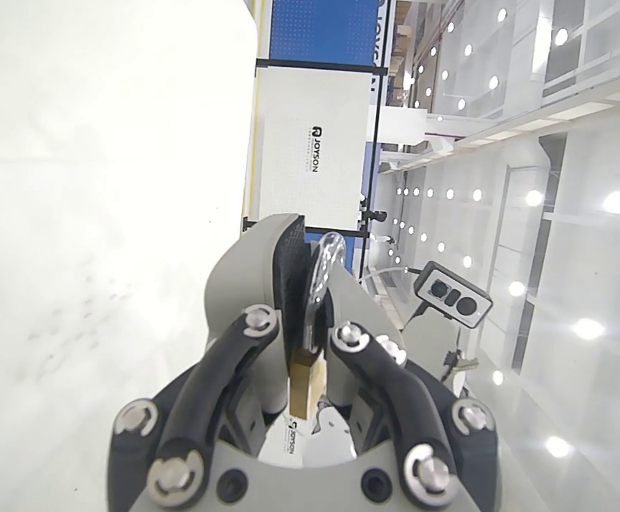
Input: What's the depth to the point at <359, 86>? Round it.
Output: around 9 ft
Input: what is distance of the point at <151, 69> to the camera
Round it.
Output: around 1 ft
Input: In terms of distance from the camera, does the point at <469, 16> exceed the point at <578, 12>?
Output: yes
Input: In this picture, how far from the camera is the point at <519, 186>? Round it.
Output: around 16 ft
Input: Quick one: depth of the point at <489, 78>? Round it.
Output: around 17 ft
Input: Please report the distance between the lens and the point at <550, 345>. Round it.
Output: around 14 ft
